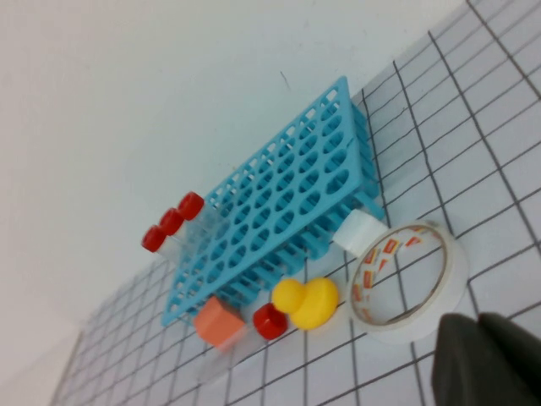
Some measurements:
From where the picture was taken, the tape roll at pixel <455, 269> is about 33 cm away.
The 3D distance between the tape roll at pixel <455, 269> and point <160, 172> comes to 49 cm.
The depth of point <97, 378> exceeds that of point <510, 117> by 30 cm.
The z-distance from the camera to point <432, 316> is 32 cm.
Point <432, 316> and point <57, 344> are 81 cm apart.
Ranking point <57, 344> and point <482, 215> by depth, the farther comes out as point <57, 344>.
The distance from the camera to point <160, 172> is 72 cm.
